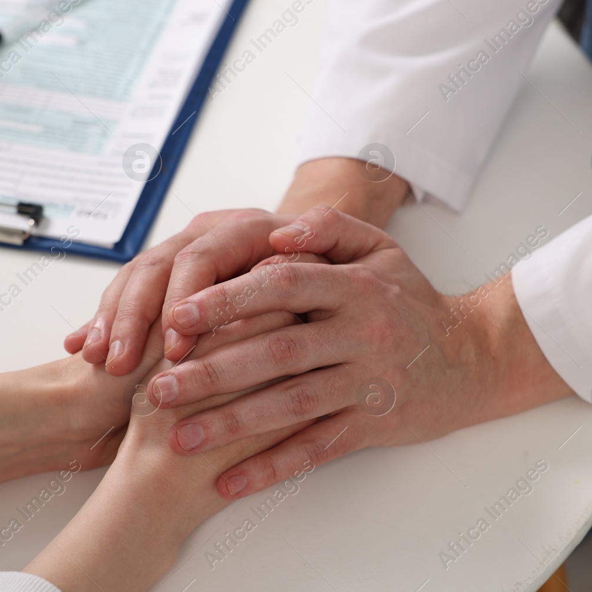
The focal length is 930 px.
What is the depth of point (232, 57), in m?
0.649
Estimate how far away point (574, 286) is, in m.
0.468
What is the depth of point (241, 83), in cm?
63.6
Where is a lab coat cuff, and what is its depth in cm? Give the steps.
Position in the image: (398, 159)
Edge pixels: (306, 130), (472, 189)
Size in pixels = sqrt((472 - 306)^2 + (189 - 130)^2) = 176 px
True size ≈ 10.7 cm
Depth = focal length * true size / size in pixels = 930 * 10.7 / 176 = 56.5 cm
